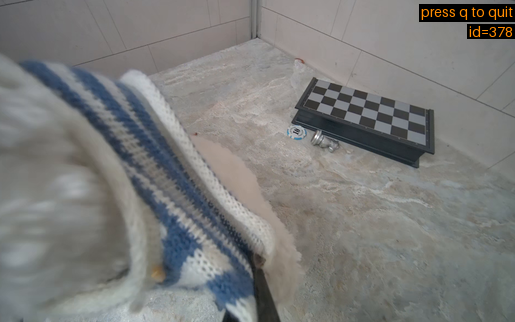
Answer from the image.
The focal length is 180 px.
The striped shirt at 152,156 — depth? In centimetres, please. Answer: Along the camera's viewing axis, the striped shirt at 152,156 is 7.1 centimeters out.
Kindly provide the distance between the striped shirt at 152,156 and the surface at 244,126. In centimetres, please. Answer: The distance from the striped shirt at 152,156 to the surface at 244,126 is 35.3 centimeters.
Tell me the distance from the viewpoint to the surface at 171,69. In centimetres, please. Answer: From the look of it, the surface at 171,69 is 55.5 centimeters from the camera.
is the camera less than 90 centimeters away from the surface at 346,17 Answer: Yes.
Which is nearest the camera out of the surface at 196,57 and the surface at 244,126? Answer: From the camera's viewpoint, the closer of the surface at 196,57 and the surface at 244,126 is the surface at 244,126.
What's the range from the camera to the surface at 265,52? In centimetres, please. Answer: From where the picture was taken, the surface at 265,52 is about 62.9 centimeters away.
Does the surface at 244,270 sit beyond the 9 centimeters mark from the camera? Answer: No.
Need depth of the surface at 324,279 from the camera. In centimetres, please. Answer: The surface at 324,279 has a depth from the camera of 24.4 centimeters.
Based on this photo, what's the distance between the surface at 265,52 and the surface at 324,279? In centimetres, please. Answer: A string stretched from the surface at 265,52 to the surface at 324,279 would measure 61.5 centimeters.
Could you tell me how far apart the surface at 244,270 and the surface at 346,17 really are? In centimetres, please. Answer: A straight line from the surface at 244,270 to the surface at 346,17 would be 59.2 centimeters long.
